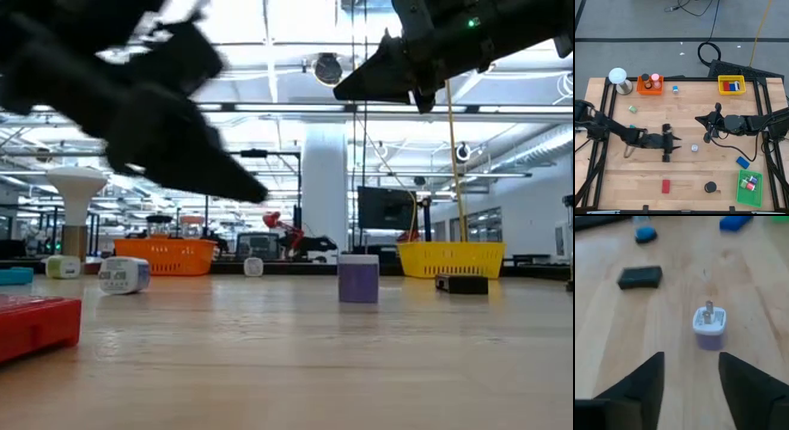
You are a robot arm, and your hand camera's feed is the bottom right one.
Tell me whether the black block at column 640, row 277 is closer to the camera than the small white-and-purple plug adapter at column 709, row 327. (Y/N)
N

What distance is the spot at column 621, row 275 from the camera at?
290 millimetres

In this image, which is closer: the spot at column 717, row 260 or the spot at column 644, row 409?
the spot at column 644, row 409

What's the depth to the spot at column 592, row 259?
375 millimetres

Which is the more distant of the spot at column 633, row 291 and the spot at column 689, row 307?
the spot at column 633, row 291

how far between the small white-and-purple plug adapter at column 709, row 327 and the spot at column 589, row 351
147 millimetres

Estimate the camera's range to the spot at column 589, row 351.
225 millimetres

